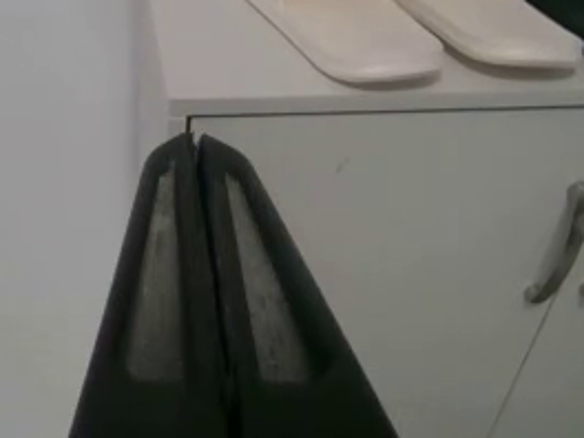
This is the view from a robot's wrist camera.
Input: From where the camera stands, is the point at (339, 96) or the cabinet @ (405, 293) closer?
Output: It looks like the point at (339, 96) is nearer.
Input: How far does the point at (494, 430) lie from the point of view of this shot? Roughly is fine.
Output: 56 centimetres from the camera.
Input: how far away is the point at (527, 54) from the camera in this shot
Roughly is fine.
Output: It's about 37 centimetres away.
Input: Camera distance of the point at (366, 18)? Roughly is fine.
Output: That's 39 centimetres.
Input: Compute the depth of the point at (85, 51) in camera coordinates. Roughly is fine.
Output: Its depth is about 57 centimetres.
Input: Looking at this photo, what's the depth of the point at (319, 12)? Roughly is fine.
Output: That's 40 centimetres.
